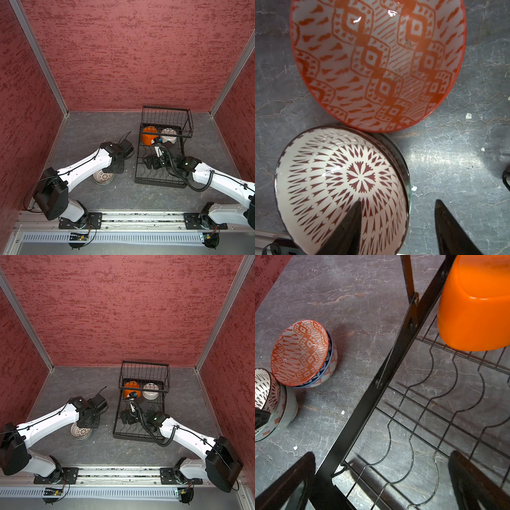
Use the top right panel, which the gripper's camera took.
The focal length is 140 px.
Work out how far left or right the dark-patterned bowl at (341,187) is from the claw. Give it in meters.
left by 0.061 m
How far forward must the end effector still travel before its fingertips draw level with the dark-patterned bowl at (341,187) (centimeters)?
5.3 cm
